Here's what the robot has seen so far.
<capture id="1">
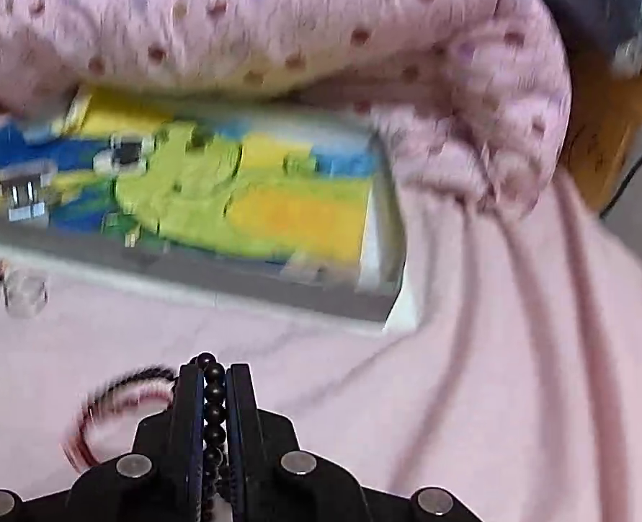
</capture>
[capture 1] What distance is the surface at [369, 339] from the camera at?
28.0 centimetres

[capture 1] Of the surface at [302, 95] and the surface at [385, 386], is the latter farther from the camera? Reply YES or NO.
NO

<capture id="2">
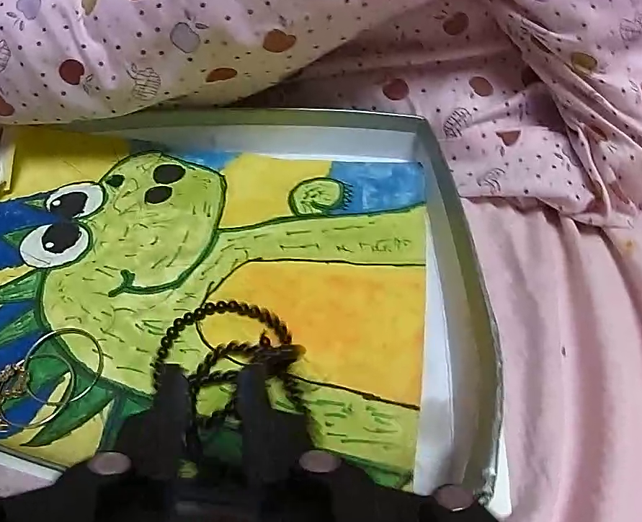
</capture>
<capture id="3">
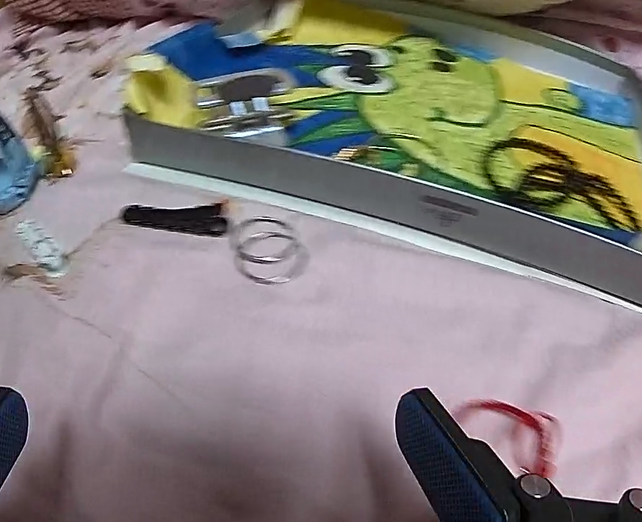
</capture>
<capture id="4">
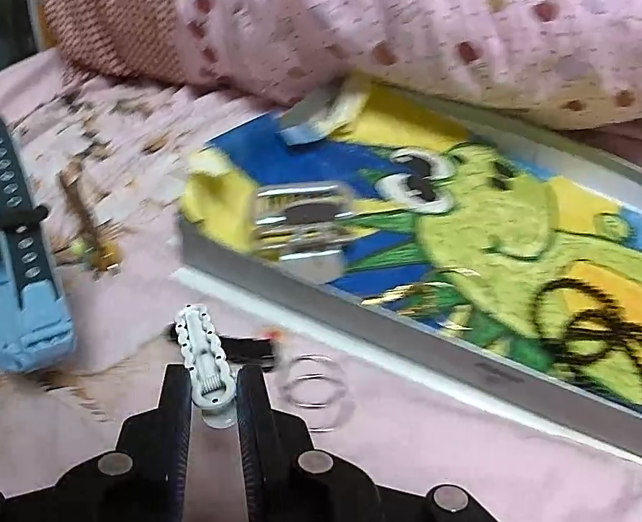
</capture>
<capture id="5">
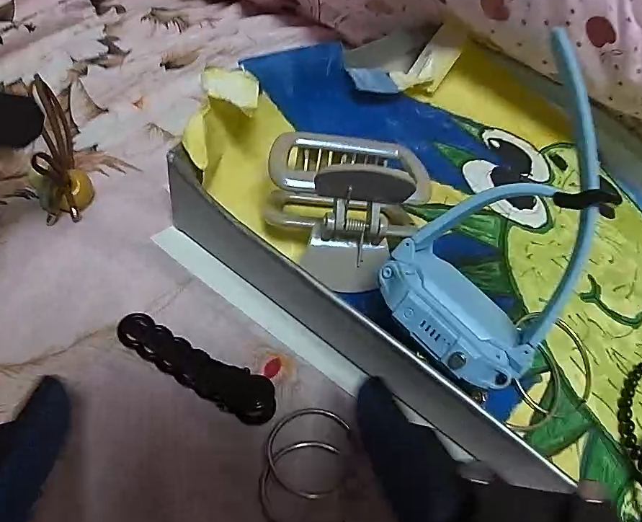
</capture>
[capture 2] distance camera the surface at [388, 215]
27.2 centimetres

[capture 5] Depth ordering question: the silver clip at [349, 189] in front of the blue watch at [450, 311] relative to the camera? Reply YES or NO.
NO

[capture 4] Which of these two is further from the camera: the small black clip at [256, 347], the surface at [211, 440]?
The small black clip at [256, 347]

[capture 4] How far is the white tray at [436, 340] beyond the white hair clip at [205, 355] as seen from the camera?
5.9 centimetres

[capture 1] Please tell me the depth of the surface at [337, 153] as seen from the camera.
45.3 centimetres

